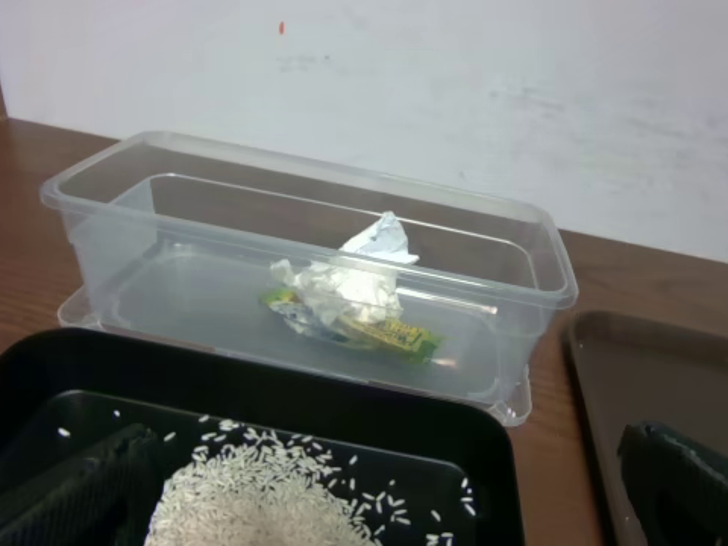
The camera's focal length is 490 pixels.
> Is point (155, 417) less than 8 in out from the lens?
no
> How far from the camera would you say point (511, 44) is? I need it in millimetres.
Point (511, 44) sits about 515 mm away.
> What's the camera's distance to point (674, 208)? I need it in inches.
Close to 22.5 in.
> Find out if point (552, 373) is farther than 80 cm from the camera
no
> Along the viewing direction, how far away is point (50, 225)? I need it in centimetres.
I'd say 45.2 cm.
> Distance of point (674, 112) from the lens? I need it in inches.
Close to 20.5 in.
